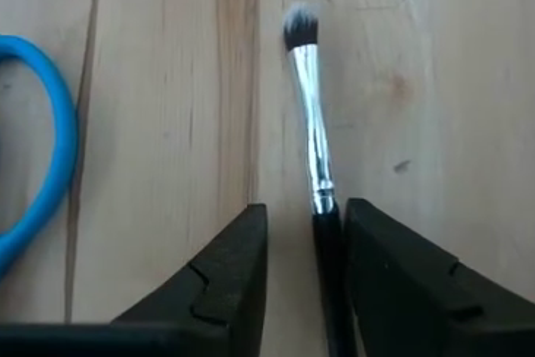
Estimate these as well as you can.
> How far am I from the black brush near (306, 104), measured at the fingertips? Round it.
3 cm
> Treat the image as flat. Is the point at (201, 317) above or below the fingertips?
below
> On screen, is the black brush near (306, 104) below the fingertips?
no
